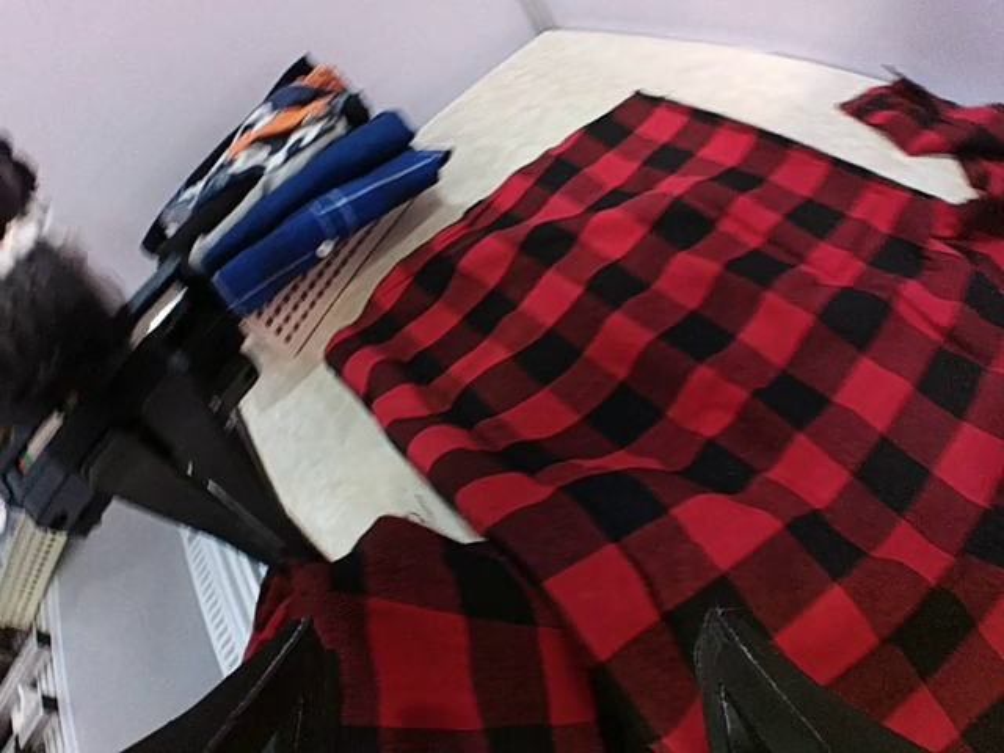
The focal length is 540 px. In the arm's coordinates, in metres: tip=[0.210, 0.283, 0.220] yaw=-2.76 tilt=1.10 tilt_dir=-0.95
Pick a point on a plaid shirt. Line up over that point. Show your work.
Plaid shirt: at (695, 367)
Where the gripper would land: (644, 670)
Error right in the image ≈ 0.044 m
Error up in the image ≈ 0.184 m
Image right, in the arm's axes = (cos(yaw), sin(yaw)) = (cos(-2.76), sin(-2.76)) = (-0.928, -0.372)
Image up, in the arm's axes = (-sin(yaw), cos(yaw)) = (0.372, -0.928)
Move = error right * image right + error up * image up = 0.044 * (-0.928, -0.372) + 0.184 * (0.372, -0.928) = (0.028, -0.187) m
Goal = tip + move = (0.210, 0.283) + (0.028, -0.187) = (0.238, 0.096) m
Distance to move = sqrt(0.028^2 + (-0.187)^2) = 0.189 m
Lined up before the move (within 0.02 m)? 0.189 >= 0.02, so no
